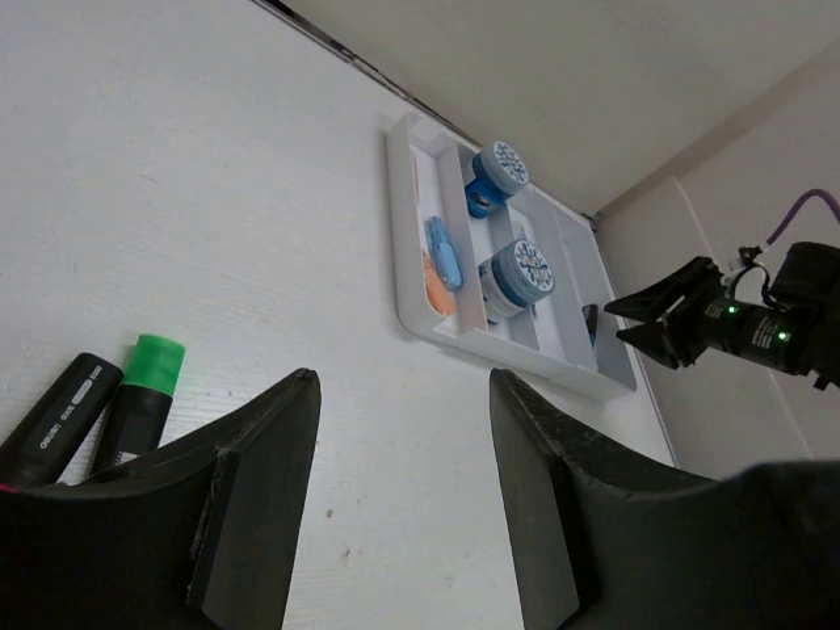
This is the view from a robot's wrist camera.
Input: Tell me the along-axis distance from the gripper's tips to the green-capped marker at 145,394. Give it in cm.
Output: approximately 5.9 centimeters
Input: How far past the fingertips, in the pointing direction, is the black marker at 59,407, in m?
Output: approximately 0.041 meters
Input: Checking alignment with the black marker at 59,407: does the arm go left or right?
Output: left
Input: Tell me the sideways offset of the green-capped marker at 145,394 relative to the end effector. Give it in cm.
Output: left: 14.1 centimeters
